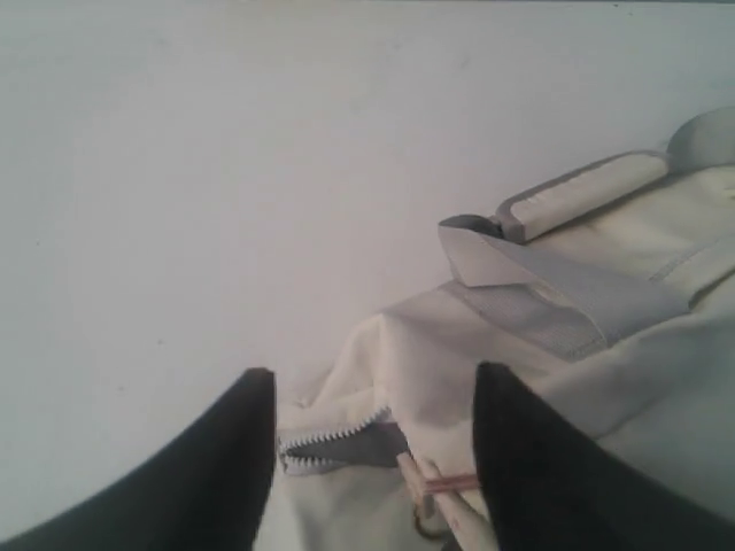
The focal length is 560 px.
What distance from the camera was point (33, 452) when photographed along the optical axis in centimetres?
32.4

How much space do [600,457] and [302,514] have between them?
0.781 feet

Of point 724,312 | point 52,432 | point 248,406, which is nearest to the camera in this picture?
point 248,406

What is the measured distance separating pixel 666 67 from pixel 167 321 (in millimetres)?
432

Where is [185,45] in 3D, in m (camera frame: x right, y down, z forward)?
(-0.143, -0.163, 0.452)

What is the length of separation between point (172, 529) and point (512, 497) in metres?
0.058

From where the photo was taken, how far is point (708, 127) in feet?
1.256

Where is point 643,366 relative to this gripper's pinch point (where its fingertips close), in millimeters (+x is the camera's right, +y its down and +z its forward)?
(105, 13, 99)

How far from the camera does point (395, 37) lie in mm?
468

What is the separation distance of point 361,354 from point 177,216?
18.1 cm

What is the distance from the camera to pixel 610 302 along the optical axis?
0.238 m

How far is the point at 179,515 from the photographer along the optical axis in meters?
0.067

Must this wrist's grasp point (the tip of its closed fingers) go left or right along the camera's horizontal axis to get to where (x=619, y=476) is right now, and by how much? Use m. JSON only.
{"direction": "right", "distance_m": 0.032}

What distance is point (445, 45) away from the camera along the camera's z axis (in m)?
0.467

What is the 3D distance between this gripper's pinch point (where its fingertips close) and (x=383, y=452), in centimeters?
17.0

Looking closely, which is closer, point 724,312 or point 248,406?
point 248,406

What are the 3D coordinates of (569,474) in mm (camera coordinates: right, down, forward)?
(27, 30, 77)

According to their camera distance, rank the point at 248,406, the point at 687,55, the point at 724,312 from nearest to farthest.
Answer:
the point at 248,406, the point at 724,312, the point at 687,55

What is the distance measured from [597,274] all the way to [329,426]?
5.72 inches

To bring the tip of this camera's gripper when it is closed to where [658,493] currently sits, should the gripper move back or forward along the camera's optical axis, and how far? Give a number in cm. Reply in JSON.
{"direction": "back", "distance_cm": 4.7}

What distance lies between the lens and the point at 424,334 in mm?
253

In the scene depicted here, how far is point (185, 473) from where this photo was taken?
77mm

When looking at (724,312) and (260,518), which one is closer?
(260,518)

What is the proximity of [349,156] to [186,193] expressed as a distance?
0.118 m

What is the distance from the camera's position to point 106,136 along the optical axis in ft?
1.353

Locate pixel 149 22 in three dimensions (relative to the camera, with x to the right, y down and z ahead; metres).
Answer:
(-0.174, -0.184, 0.461)

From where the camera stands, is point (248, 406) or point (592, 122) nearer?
point (248, 406)
